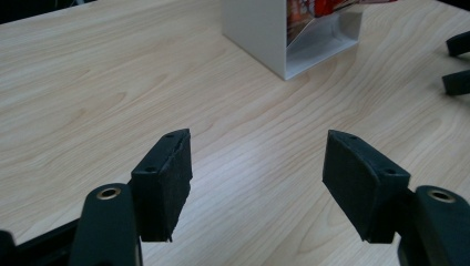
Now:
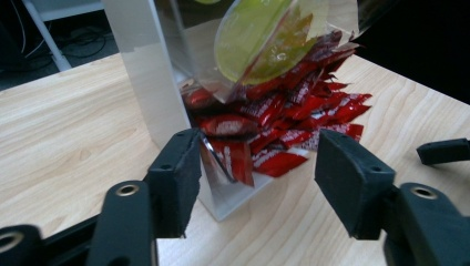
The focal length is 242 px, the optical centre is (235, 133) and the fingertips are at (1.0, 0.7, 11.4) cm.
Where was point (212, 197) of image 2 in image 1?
[286, 58]
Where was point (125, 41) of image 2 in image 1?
out of view
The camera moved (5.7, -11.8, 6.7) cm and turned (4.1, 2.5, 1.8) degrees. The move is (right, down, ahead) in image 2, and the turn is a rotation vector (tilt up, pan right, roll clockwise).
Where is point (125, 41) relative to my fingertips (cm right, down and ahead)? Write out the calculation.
In image 1: out of view, so can't triangulate
Depth ≈ 16.6 cm
Right of the camera = (x - centre x) * depth / focal length = (125 - 235) * 16.6 / 242 = -7.5 cm
Down from the camera = (y - centre y) * depth / focal length = (41 - 133) * 16.6 / 242 = -6.3 cm
From the fingertips = (right, down, depth) - fingertips = (-7.5, -6.3, 16.6) - (1.0, 0.7, 11.4) = (-8.5, -7.0, 5.2) cm
Is that point where the fingertips would close? no
